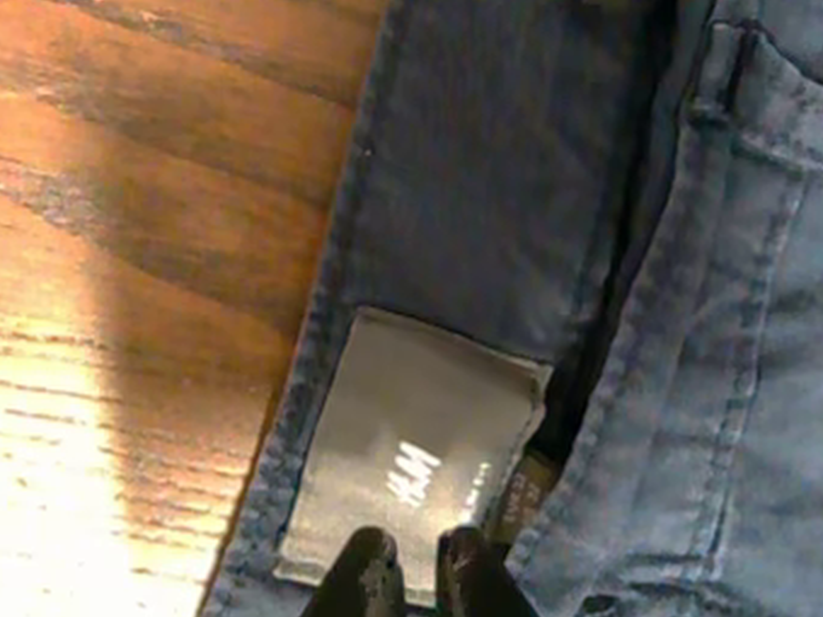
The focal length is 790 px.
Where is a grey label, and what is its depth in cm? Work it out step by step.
Pixel: (412, 446)
Edges: (314, 437), (492, 500)
Apparent size = √((492 - 314)² + (500 - 437)²) = 189 px
True size ≈ 2.8 cm
Distance = focal length · true size / apparent size = 790 · 2.8 / 189 = 11.7 cm
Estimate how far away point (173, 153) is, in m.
0.109
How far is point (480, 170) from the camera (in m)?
0.114
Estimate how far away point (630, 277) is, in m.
0.119
